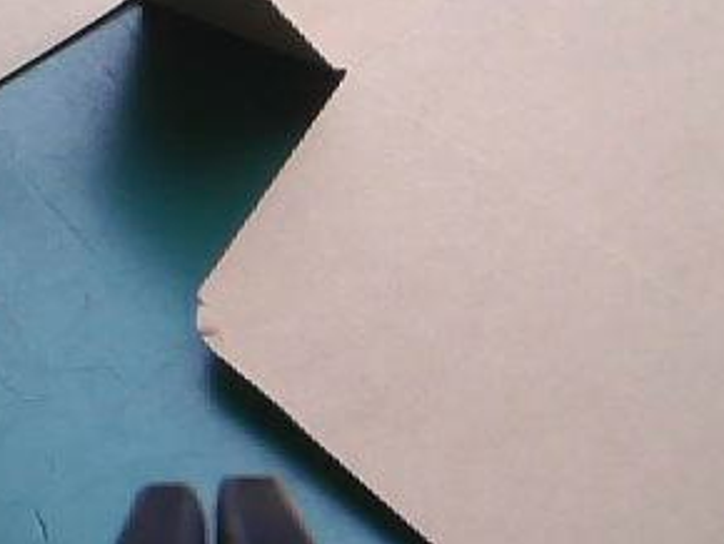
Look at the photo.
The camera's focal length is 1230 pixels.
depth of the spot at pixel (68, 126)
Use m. It's roughly 0.380 m from the lens.
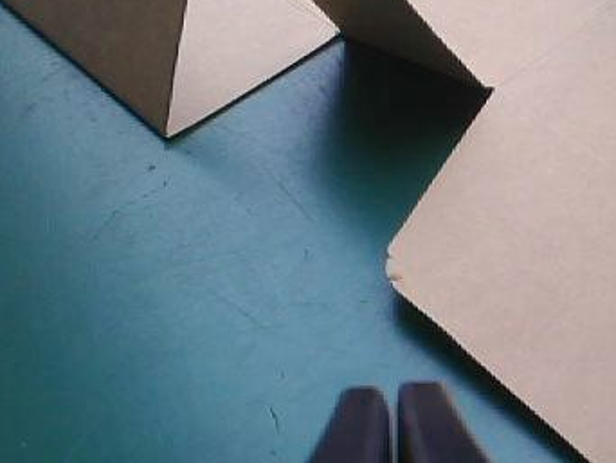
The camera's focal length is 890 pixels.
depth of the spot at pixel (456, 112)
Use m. It's roughly 0.383 m from the lens.
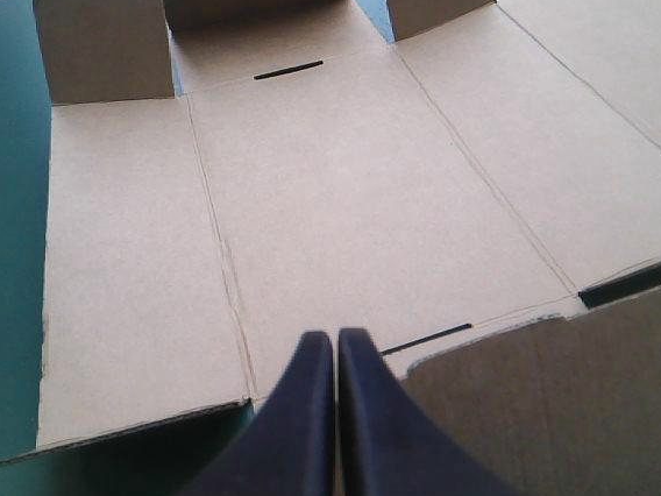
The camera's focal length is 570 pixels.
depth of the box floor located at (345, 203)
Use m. It's roughly 0.370 m from the lens.
